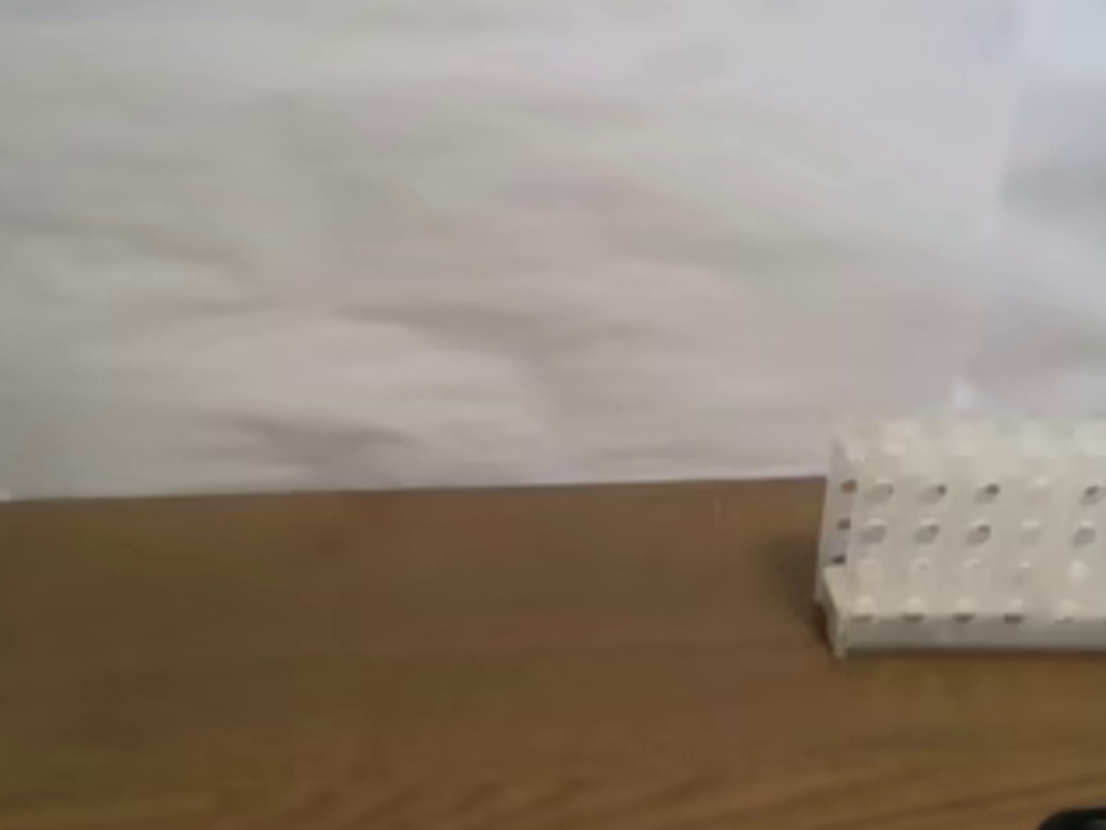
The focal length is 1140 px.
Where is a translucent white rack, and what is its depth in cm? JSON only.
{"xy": [1023, 534], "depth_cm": 48.0}
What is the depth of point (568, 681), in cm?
49.1
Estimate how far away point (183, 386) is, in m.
0.638
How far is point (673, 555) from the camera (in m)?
0.588
